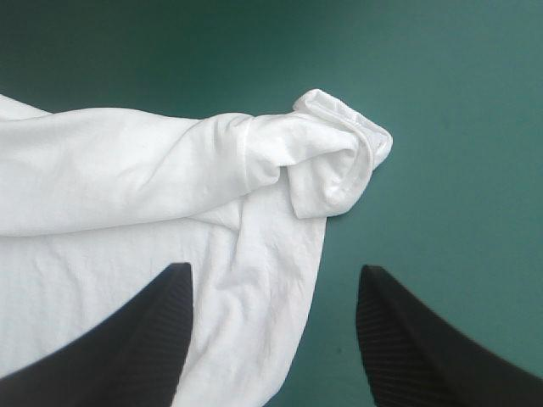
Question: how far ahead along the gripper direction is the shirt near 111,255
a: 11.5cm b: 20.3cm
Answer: b

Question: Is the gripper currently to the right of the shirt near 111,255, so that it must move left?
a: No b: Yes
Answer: b

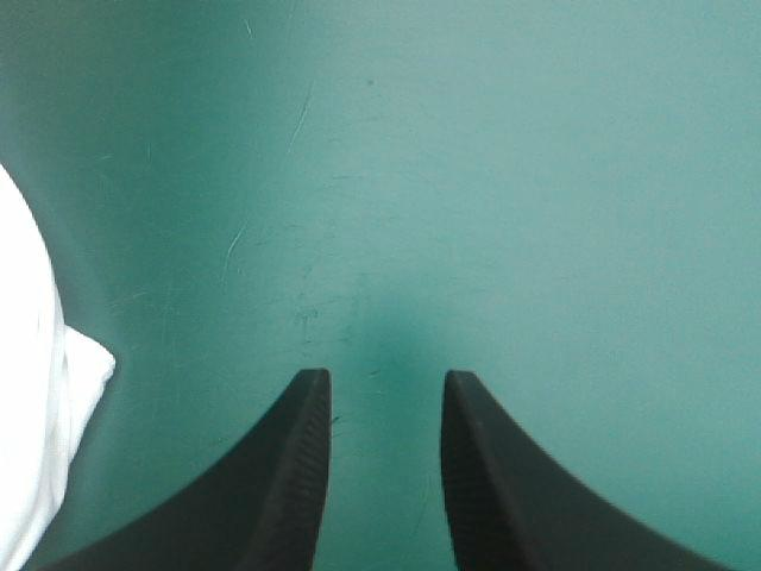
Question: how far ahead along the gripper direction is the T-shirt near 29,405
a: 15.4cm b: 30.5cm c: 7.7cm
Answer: a

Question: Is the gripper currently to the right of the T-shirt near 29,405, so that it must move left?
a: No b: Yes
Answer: b

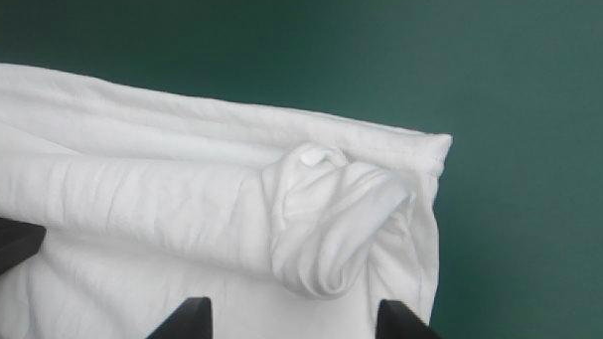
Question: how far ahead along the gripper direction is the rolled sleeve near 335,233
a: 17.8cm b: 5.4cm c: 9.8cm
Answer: b

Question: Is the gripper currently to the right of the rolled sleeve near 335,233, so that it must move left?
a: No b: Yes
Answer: a

